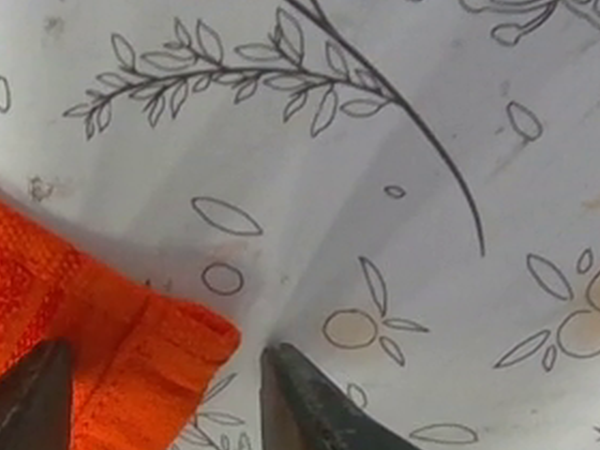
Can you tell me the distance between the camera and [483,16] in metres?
0.12

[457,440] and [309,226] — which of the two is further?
[457,440]

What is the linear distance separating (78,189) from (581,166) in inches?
2.80

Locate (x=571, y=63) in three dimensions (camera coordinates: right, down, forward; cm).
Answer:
(3.5, -2.1, 12.8)

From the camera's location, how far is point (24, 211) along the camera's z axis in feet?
0.44

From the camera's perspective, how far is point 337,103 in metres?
0.13

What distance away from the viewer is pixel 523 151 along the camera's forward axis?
13.5 cm

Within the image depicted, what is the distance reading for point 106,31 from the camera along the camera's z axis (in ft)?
0.39

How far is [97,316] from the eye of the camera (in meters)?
0.14

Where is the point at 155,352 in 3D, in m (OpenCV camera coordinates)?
(-0.023, 0.020, 0.146)

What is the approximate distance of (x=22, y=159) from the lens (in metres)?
0.13

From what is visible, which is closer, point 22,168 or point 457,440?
point 22,168

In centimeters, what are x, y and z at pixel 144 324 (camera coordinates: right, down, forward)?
(-2.5, 1.6, 14.3)

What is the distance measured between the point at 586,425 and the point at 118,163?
9.2cm

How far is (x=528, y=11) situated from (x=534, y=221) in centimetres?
3.2

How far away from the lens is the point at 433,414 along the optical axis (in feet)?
0.53

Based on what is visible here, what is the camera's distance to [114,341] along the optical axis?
0.14 meters

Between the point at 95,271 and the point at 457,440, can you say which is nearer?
the point at 95,271

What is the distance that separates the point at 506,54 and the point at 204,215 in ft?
0.15
